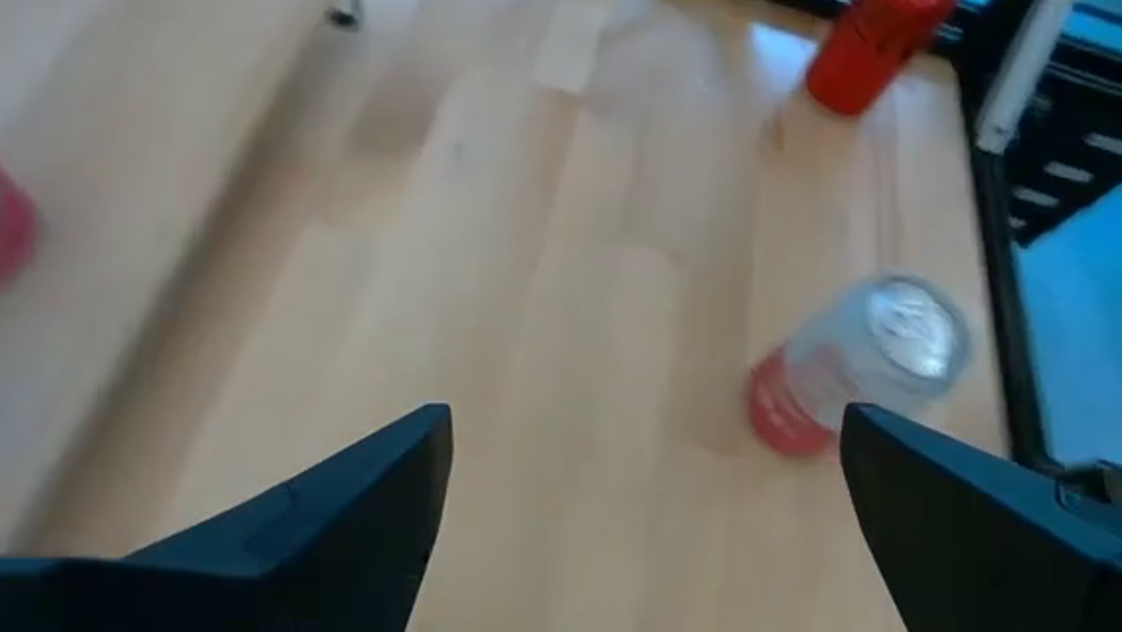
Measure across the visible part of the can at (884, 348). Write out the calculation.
True size ≈ 12.5 cm
Opposite edges: (748, 417), (958, 312)
Apparent size = √((958 - 748)² + (417 - 312)²) = 235 px
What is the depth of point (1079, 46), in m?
0.61
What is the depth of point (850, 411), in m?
0.10
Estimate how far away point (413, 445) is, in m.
0.09
